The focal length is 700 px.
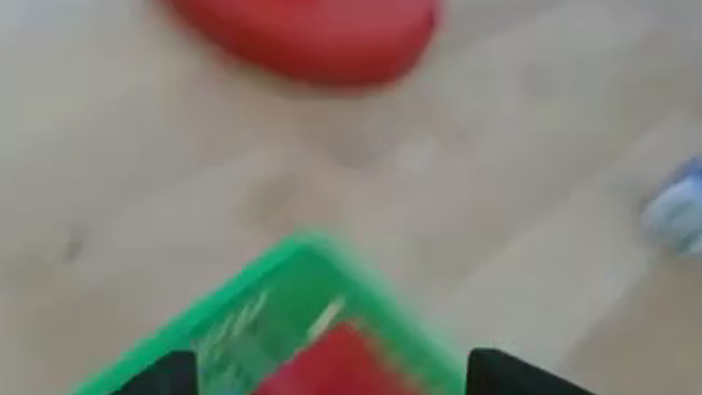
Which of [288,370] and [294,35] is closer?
[288,370]

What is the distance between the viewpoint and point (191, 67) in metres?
0.297

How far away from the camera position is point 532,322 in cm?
27.9

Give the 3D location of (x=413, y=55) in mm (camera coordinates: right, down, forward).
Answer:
(28, -67, 343)

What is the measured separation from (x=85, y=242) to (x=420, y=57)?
195mm

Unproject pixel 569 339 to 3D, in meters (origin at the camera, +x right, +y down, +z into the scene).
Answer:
(0.084, 0.056, 0.280)

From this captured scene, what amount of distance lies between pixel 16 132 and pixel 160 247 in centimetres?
6.9

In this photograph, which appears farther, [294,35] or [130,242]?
[294,35]

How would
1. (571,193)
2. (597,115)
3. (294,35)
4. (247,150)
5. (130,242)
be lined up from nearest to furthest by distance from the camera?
(130,242) < (247,150) < (294,35) < (571,193) < (597,115)

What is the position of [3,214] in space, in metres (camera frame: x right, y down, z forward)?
(-0.114, 0.005, 0.218)

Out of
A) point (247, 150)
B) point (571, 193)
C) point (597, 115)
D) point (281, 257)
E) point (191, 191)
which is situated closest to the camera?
point (281, 257)

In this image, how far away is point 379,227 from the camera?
0.919 ft

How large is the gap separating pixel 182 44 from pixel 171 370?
23.6 cm

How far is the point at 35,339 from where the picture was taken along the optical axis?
0.196 m

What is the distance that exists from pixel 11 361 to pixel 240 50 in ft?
0.555

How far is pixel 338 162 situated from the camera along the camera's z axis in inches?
11.63

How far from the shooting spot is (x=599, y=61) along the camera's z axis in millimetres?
434

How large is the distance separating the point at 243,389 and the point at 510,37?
29.1 centimetres

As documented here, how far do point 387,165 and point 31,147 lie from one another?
0.476 ft

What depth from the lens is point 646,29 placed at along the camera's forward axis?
48.4 cm

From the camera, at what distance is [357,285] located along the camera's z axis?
0.182 metres

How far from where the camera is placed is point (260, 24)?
0.984ft

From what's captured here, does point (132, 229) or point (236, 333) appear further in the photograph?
point (132, 229)
